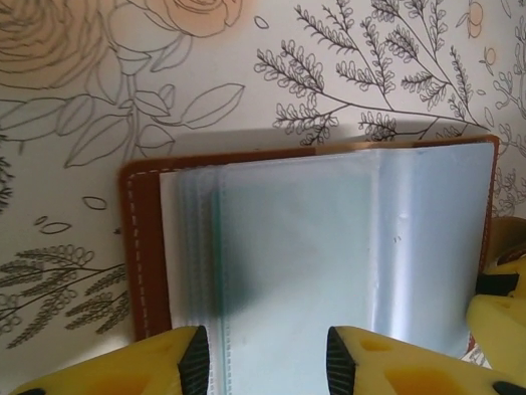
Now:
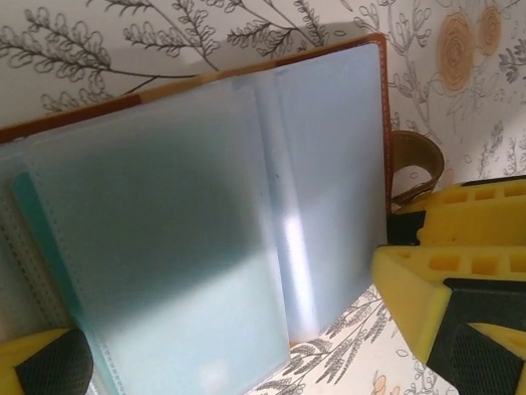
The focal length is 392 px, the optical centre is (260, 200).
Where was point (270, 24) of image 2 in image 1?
[432, 77]
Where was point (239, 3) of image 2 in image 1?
[414, 56]
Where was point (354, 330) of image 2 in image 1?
hidden
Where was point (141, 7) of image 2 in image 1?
[350, 49]
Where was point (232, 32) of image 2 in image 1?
[405, 78]
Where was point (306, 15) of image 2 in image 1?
[459, 73]
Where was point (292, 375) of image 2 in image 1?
hidden
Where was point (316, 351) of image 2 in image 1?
hidden
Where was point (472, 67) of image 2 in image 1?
out of view
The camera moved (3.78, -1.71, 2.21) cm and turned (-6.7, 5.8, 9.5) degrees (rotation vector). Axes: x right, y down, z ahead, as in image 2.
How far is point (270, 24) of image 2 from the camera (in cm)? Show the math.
In image 1: (432, 77)
Lens distortion: small
Corrected for the turn = (432, 77) rotated by (6.7, -5.8, -9.5) degrees = (367, 6)
Parallax in x = 367 - 270 = 97 px
Pixels from centre = 367 - 260 = 107 px
Depth = (focal length * move right - pixels from centre * move ahead) / parallax = (392 * 3.78 - 107 * 2.21) / 97 = (1481.76 - 236.47) / 97 = 1245.29 / 97 = 12.8 cm
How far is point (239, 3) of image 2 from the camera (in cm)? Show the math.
In image 1: (414, 56)
Lens distortion: small
Corrected for the turn = (414, 56) rotated by (6.7, -5.8, -9.5) degrees = (347, -14)
Parallax in x = 347 - 239 = 108 px
Pixels from centre = 347 - 260 = 87 px
Depth = (focal length * move right - pixels from centre * move ahead) / parallax = (392 * 3.78 - 87 * 2.21) / 108 = (1481.76 - 192.27) / 108 = 1289.49 / 108 = 11.9 cm
